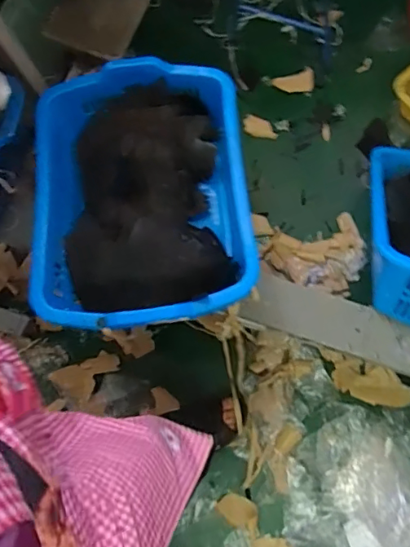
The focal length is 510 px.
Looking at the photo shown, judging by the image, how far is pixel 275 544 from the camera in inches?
45.84

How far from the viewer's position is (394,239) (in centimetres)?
109.1

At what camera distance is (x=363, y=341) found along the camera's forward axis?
1.013 meters

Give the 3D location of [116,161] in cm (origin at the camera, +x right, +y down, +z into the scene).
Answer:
(-17.9, -23.7, 106.7)

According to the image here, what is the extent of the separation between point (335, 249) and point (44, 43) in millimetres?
974

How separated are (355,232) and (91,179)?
2.155 ft

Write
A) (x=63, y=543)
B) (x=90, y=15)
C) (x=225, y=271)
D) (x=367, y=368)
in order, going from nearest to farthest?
(x=63, y=543) < (x=225, y=271) < (x=367, y=368) < (x=90, y=15)

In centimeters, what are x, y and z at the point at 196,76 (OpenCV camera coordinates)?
(-1.4, -40.5, 100.9)

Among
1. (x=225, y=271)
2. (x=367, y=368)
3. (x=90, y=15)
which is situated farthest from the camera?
(x=90, y=15)

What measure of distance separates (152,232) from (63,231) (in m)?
0.168

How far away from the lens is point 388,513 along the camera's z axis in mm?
1132

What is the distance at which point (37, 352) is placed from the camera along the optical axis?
1322 millimetres

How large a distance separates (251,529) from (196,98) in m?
0.933

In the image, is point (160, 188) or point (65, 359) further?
point (65, 359)

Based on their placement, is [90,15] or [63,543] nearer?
[63,543]

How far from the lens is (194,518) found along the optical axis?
3.936ft

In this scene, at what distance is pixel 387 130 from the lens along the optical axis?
126.9cm

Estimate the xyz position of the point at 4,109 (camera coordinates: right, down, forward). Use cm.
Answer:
(-40.2, -34.0, 106.3)

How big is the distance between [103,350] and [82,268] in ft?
1.287

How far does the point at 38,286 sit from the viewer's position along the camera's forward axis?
0.944 metres

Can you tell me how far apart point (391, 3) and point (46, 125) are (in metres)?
0.972

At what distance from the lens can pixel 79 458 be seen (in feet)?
2.098

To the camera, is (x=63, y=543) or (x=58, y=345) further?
(x=58, y=345)
